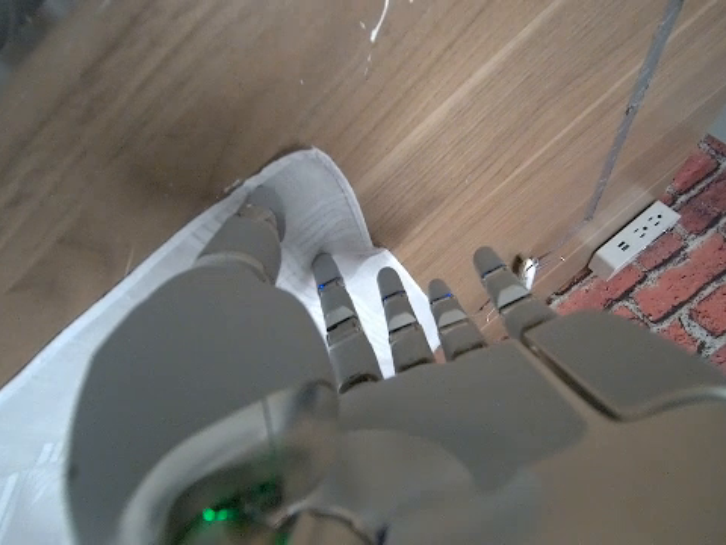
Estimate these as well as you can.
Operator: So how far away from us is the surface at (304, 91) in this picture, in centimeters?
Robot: Roughly 12.8 centimeters from the viewpoint.
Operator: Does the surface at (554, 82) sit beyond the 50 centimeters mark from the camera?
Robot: no
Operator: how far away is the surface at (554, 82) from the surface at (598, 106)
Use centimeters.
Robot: The distance is about 8.1 centimeters.
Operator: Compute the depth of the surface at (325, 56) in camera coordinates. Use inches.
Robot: I'd say 4.9 inches.
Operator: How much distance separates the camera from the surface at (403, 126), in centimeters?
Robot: Close to 16.5 centimeters.
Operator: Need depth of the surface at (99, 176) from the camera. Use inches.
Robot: It's about 4.3 inches away.
